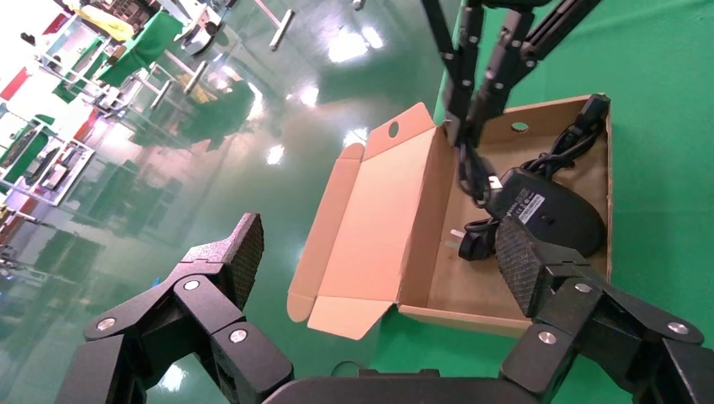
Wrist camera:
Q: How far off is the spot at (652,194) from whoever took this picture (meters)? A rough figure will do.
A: approximately 0.33 m
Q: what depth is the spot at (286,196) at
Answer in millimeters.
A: approximately 1982 mm
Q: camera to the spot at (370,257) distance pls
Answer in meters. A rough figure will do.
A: approximately 0.48 m
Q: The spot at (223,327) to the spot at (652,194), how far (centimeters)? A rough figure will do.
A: approximately 39 cm
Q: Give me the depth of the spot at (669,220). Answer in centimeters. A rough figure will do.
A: approximately 32 cm
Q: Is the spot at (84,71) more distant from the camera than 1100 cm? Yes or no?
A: no
